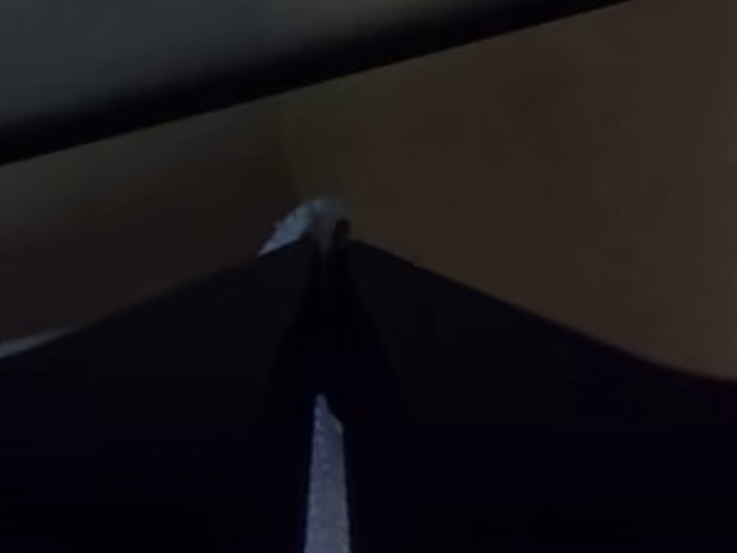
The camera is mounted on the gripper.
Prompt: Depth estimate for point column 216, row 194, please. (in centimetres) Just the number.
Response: 18.0

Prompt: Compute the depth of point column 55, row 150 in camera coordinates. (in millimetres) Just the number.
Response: 192

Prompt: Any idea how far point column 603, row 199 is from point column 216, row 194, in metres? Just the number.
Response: 0.082

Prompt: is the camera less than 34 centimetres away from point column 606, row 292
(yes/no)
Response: Yes.

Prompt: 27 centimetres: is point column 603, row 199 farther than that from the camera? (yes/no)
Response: No.

